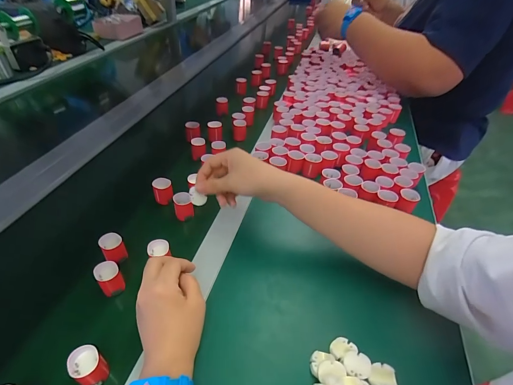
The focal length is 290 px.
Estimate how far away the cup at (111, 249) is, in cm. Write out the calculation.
Opposite edges: (105, 233), (120, 262)
Actual span ~ 4.4 cm
Span in pixels = sqrt((120 - 105)**2 + (262 - 233)**2) = 33 px
Depth = focal length * actual span / span in pixels = 290 * 4.4 / 33 = 38.7 cm
